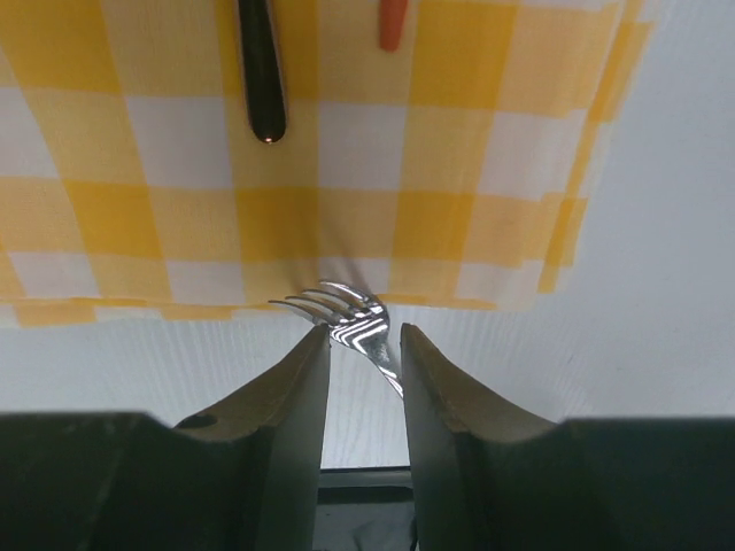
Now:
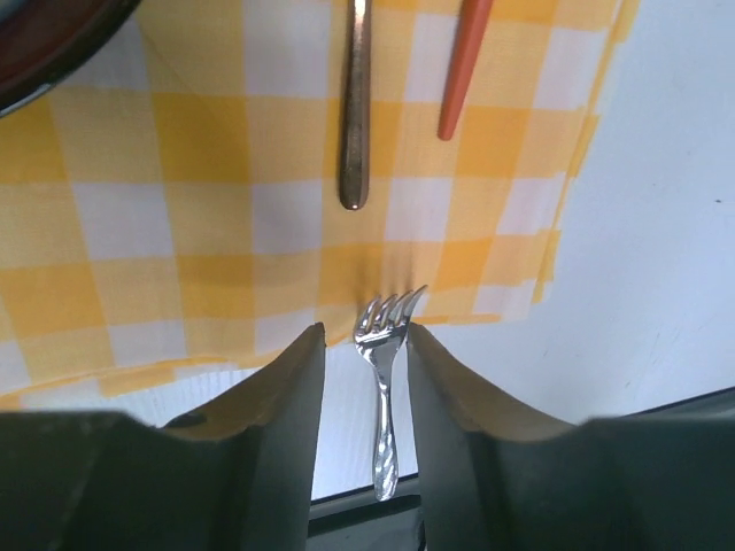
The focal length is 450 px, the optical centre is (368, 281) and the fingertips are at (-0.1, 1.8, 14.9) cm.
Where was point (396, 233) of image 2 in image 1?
[332, 179]
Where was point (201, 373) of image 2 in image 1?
[124, 317]
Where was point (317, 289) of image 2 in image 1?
[236, 239]
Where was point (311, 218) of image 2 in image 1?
[215, 149]
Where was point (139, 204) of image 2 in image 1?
[2, 112]
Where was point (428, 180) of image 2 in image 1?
[372, 108]
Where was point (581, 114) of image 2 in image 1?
[613, 18]
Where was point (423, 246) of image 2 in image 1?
[370, 200]
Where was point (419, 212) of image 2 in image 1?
[362, 153]
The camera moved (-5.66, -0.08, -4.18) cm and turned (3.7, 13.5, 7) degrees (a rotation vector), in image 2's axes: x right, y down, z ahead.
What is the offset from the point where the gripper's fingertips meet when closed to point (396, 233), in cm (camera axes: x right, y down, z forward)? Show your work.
Same point in image 1: (332, 179)
Lens distortion: small
With the camera's turn undone = (332, 179) rotated by (-3.7, -13.5, -7) degrees = (211, 217)
Parallax in x = 211 - 396 = -185 px
Pixels from centre = 211 - 368 = -157 px
Depth = (focal length * move right - pixels from centre * move ahead) / parallax = (450 * (-5.66) - (-157) * (-4.18)) / (-185) = (-2547 - 656.26) / (-185) = -3203.26 / (-185) = 17.3 cm
Right of the camera = (x - centre x) * depth / focal length = (396 - 368) * 17.3 / 450 = 1.1 cm
Down from the camera = (y - centre y) * depth / focal length = (233 - 281) * 17.3 / 450 = -1.8 cm
Offset = (right, down, depth) - fingertips = (1.1, -1.8, 17.3) - (-0.1, 1.8, 14.9) = (1.2, -3.6, 2.4) cm
Would closing now pinch that exact spot? no
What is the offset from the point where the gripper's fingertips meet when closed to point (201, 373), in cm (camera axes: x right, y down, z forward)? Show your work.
Same point in image 1: (124, 317)
Lens distortion: small
With the camera's turn undone = (124, 317) rotated by (-3.7, -13.5, -7) degrees = (-30, 398)
Parallax in x = -30 - 201 = -231 px
Pixels from centre = -30 - 368 = -398 px
Depth = (focal length * move right - pixels from centre * move ahead) / parallax = (450 * (-5.66) - (-398) * (-4.18)) / (-231) = (-2547 - 1663.64) / (-231) = -4210.64 / (-231) = 18.2 cm
Right of the camera = (x - centre x) * depth / focal length = (201 - 368) * 18.2 / 450 = -6.8 cm
Down from the camera = (y - centre y) * depth / focal length = (373 - 281) * 18.2 / 450 = 3.7 cm
Offset = (right, down, depth) - fingertips = (-6.8, 3.7, 18.2) - (-0.1, 1.8, 14.9) = (-6.7, 1.9, 3.3) cm
Would closing now pinch that exact spot? no
